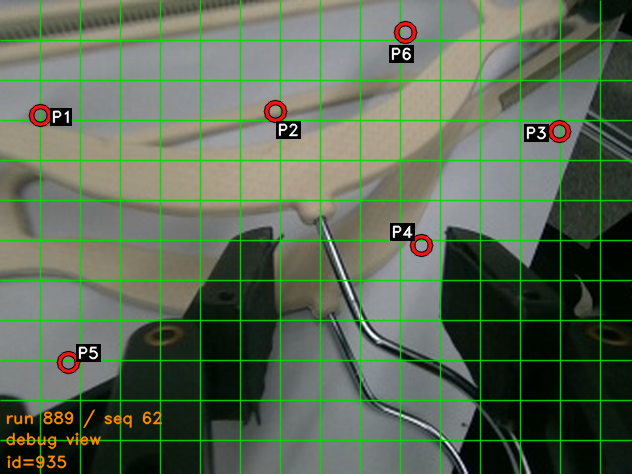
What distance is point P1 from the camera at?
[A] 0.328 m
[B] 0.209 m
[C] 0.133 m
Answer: C
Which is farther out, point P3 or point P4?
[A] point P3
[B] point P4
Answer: A
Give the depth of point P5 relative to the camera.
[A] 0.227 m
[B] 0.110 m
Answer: B
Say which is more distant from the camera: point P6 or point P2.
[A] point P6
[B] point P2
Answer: A
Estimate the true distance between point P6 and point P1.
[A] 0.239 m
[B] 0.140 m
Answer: B
